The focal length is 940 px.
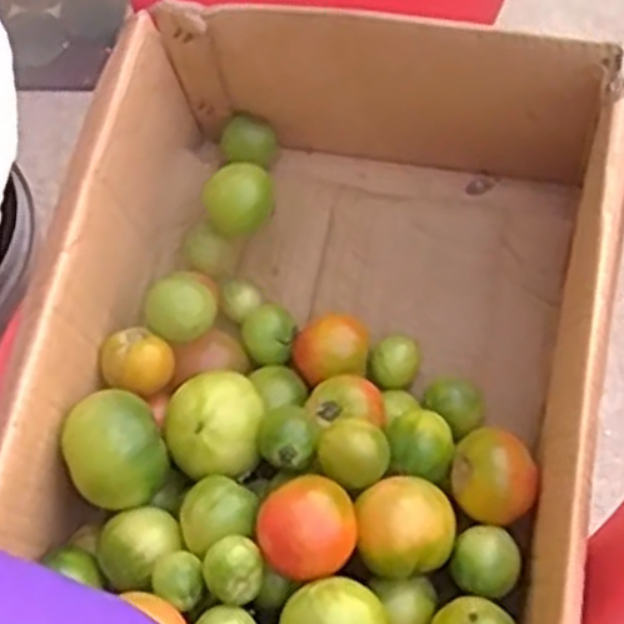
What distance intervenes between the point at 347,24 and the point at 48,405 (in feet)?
0.959

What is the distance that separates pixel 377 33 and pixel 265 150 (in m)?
0.134

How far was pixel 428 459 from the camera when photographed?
537mm

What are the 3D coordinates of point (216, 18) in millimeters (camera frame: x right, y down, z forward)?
(-60, -186, 586)

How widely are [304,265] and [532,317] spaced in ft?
0.521

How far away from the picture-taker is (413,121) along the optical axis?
25.66 inches

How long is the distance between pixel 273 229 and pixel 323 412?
160 millimetres

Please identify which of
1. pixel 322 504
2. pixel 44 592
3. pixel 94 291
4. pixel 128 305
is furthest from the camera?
pixel 128 305

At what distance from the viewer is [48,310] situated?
516mm

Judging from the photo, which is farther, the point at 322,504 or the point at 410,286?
the point at 410,286

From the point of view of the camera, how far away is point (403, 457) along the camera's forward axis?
53.9 cm

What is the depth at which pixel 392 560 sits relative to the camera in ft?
1.641

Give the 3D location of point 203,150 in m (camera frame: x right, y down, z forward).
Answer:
(-0.084, -0.125, 0.719)

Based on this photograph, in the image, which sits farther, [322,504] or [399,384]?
[399,384]

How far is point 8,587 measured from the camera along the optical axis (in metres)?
0.353

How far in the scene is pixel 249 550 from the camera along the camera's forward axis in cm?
49.3

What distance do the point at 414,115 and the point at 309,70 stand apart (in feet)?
0.264

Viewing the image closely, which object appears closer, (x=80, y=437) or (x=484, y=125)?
(x=80, y=437)

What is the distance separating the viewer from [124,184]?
59.7 centimetres

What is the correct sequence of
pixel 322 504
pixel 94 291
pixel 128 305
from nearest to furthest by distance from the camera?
pixel 322 504, pixel 94 291, pixel 128 305

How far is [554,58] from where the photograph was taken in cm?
55.9

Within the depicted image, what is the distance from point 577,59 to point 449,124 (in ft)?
0.359

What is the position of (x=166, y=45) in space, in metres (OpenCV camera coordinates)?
(-0.095, -0.175, 0.608)
